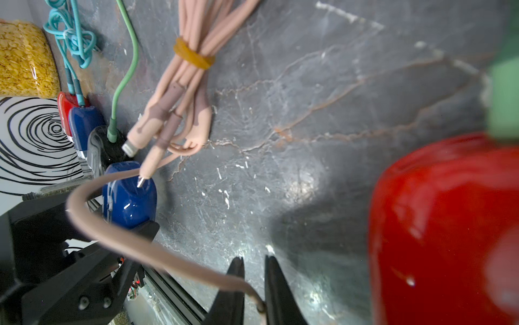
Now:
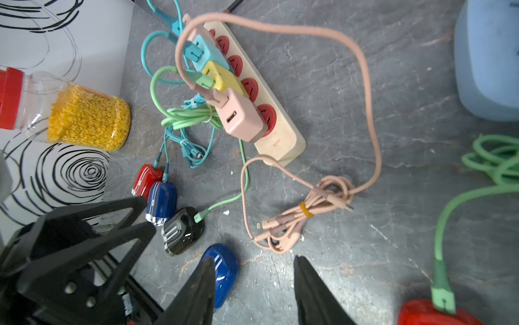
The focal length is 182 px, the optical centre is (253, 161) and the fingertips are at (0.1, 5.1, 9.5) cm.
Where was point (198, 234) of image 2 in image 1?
[117, 156]
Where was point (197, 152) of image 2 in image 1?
[82, 40]
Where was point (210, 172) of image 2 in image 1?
[112, 67]
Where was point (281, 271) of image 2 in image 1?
[205, 174]
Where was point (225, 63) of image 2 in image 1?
out of view
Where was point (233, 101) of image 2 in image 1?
out of view
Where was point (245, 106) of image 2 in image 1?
out of view
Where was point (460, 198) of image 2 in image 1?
out of view
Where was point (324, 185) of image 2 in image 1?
out of view
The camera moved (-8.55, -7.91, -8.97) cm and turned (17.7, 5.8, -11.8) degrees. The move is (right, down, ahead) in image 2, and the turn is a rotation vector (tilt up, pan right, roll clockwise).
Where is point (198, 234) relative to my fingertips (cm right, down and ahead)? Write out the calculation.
Match in image 1: (117, 156)
Lens distortion: small
Corrected for the turn = (117, 156) rotated by (-17.7, -5.8, 11.8) degrees = (82, 182)
Shift in x = 82 − 198 = -116 px
Pixels from centre = 82 − 253 = -171 px
Depth = (focal length × move right − pixels from centre × move ahead) ÷ shift = (182 × (-8.55) − (-171) × (-8.97)) ÷ (-116) = (-1556.1 − 1533.87) ÷ (-116) = -3089.97 ÷ (-116) = 26.6 cm
Right of the camera ≈ -8.1 cm
Down from the camera ≈ 9.8 cm
Offset = (right, down, depth) − fingertips = (-8.1, 9.8, 26.6) − (0.1, 5.1, 9.5) = (-8.2, 4.7, 17.1) cm
If I closed now, would that point be between the fingertips? no
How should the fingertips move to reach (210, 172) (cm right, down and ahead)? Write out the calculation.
Match in image 1: (112, 67)
Lens distortion: small
Corrected for the turn = (112, 67) rotated by (-17.7, -5.8, 11.8) degrees = (117, 99)
Shift in x = 117 − 210 = -93 px
Pixels from centre = 117 − 253 = -136 px
Depth = (focal length × move right − pixels from centre × move ahead) ÷ shift = (182 × (-8.55) − (-136) × (-8.97)) ÷ (-93) = (-1556.1 − 1219.92) ÷ (-93) = -2776.02 ÷ (-93) = 29.8 cm
Right of the camera = (x − centre x) × depth ÷ focal length = (210 − 253) × 29.8 ÷ 182 = -7.0 cm
Down from the camera = (y − centre y) × depth ÷ focal length = (172 − 161) × 29.8 ÷ 182 = 1.8 cm
Offset = (right, down, depth) − fingertips = (-7.0, 1.8, 29.8) − (0.1, 5.1, 9.5) = (-7.1, -3.3, 20.3) cm
If I closed now, would that point be between the fingertips? no
